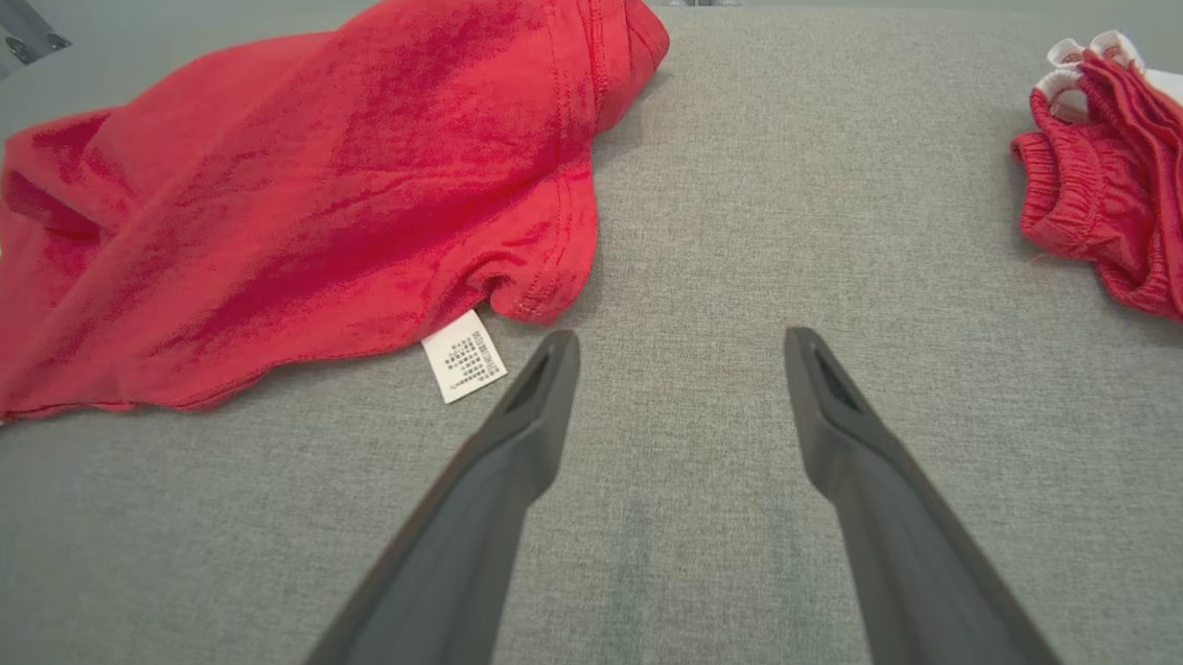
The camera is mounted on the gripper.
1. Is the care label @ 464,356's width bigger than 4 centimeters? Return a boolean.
false
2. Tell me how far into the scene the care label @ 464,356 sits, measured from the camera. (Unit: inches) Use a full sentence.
The camera is separated from the care label @ 464,356 by 8.2 inches.
